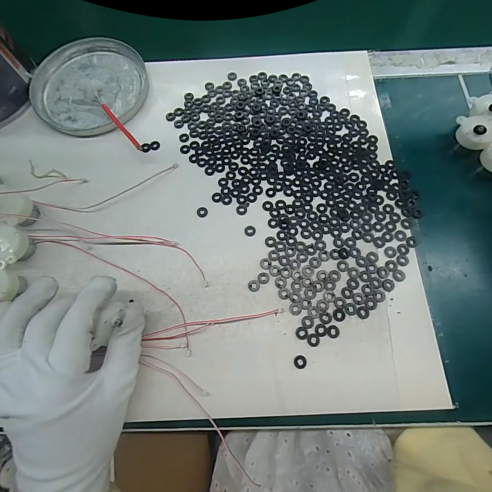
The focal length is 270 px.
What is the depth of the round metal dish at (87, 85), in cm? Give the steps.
Opposite edges: (29, 87), (149, 87)
Physical size ≈ 14.1 cm
Size in pixels = 149 - 29 = 120 px
Depth = focal length × physical size / size in pixels = 270 × 14.1 / 120 = 31.7 cm
